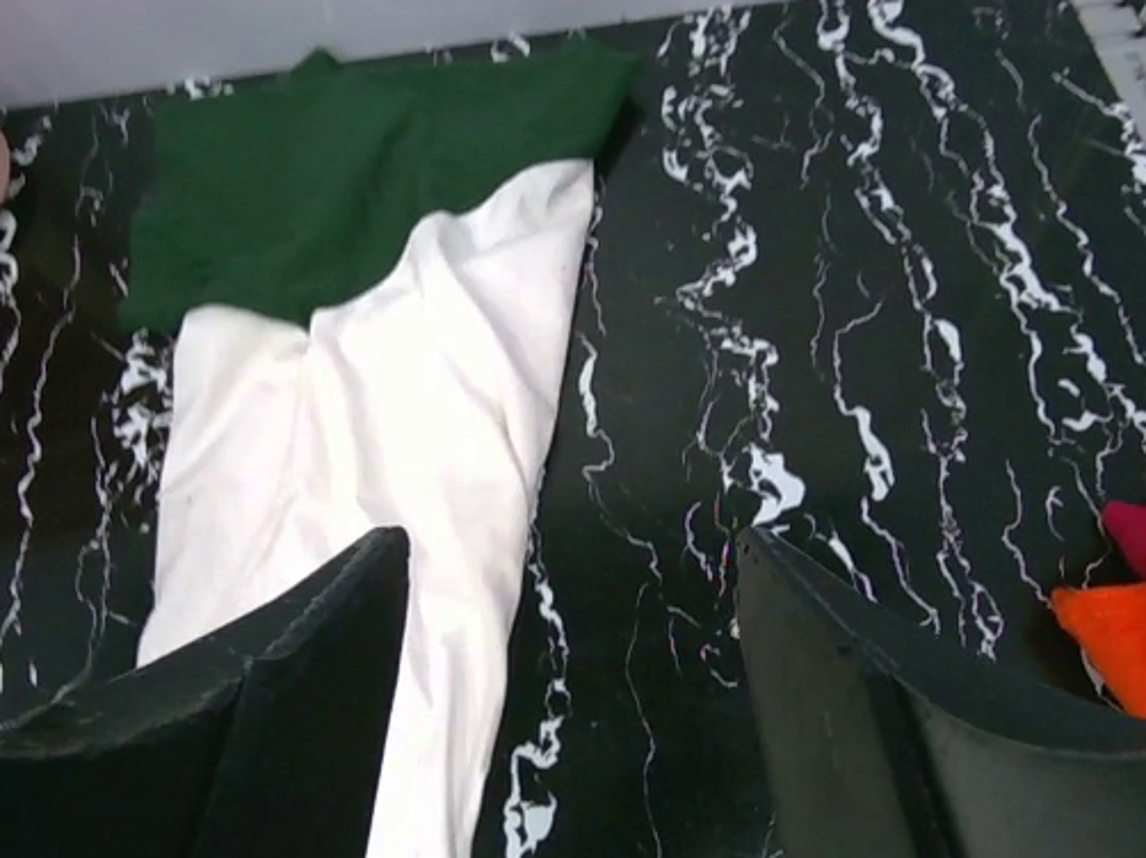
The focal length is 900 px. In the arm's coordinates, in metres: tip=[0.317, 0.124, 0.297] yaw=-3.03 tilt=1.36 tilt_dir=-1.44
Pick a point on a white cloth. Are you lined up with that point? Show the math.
White cloth: pixel (400, 414)
Spot straight below the gripper: (645, 776)
Offset right in the image ≈ -0.119 m
Offset up in the image ≈ 0.177 m
Image right, in the arm's axes = (cos(yaw), sin(yaw)) = (cos(-3.03), sin(-3.03)) = (-0.994, -0.111)
Image up, in the arm's axes = (-sin(yaw), cos(yaw)) = (0.111, -0.994)
Move = offset right · image right + offset up · image up = -0.119 · (-0.994, -0.111) + 0.177 · (0.111, -0.994) = (0.138, -0.163) m
Goal = tip + move = (0.317, 0.124) + (0.138, -0.163) = (0.455, -0.039) m
Distance to move = √(0.138² + (-0.163)²) = 0.214 m
Lined up (within 0.02 m)? 0.214 ≥ 0.02, so no
